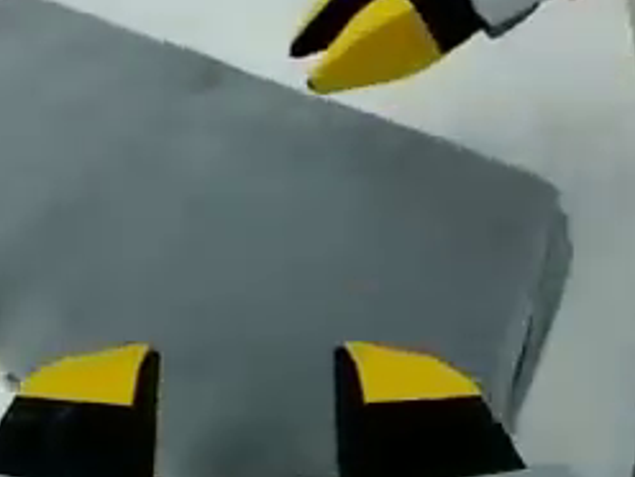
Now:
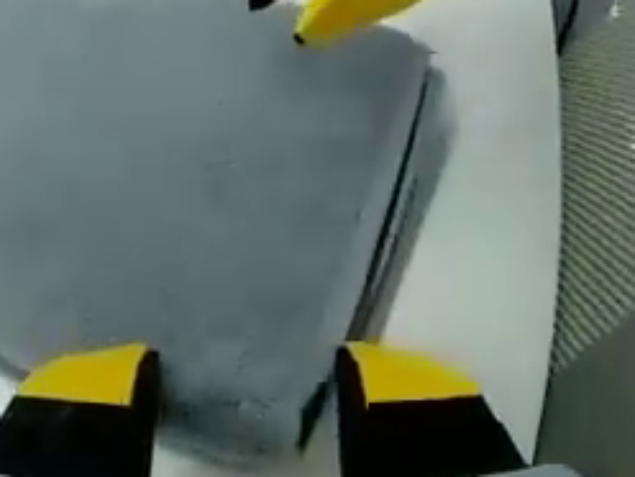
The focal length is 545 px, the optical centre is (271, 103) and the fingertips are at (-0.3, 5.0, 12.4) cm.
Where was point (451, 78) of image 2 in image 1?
[571, 218]
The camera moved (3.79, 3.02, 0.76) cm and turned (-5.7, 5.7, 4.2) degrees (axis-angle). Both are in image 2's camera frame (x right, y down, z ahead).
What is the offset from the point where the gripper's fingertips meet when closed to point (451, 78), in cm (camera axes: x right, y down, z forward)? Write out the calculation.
Same point in image 1: (571, 218)
Lens distortion: too large to triangulate
Depth by eye ~ 24.3 cm
Right of the camera ~ 8.4 cm
Down from the camera ~ -1.2 cm
From the fingertips = (right, down, depth) - fingertips = (8.4, -1.2, 24.3) - (-0.3, 5.0, 12.4) = (8.7, -6.2, 11.9) cm
Would the fingertips close on that exact spot? no
